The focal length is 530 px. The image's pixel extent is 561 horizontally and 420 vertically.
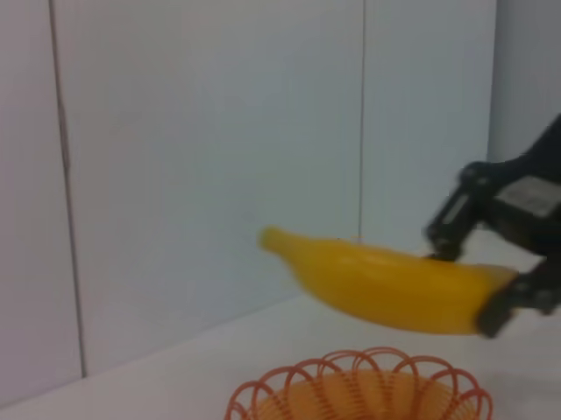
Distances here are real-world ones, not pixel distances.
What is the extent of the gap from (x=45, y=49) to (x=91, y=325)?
227mm

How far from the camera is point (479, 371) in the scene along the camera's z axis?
466 mm

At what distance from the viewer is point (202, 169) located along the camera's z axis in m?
0.517

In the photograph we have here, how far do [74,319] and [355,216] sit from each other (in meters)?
0.384

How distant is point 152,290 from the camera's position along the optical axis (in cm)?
50.0

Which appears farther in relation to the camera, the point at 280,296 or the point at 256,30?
the point at 280,296

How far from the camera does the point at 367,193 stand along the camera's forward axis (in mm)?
718

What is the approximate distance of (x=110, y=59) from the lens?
1.433 feet

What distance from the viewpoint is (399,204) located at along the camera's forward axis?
2.548 ft

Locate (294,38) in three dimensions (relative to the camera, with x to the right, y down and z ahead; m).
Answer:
(0.022, -0.189, 0.578)

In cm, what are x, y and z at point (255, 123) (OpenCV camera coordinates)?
(-2.0, -9.3, 55.6)

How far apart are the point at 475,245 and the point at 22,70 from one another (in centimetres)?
70.9

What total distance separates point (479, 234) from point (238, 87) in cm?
58.4

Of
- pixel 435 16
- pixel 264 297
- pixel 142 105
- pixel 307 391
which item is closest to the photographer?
pixel 307 391

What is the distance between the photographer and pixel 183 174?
0.503m

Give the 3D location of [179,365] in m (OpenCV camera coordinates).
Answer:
(-0.086, 0.139, 0.487)

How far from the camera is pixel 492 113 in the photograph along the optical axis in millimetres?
947

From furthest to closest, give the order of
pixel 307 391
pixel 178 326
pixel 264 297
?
pixel 264 297 > pixel 178 326 > pixel 307 391

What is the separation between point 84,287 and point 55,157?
0.366ft

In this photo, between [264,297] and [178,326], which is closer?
[178,326]

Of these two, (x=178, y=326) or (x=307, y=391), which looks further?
(x=178, y=326)

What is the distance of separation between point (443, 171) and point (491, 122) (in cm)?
17.7

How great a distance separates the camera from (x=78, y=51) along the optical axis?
41.7 centimetres
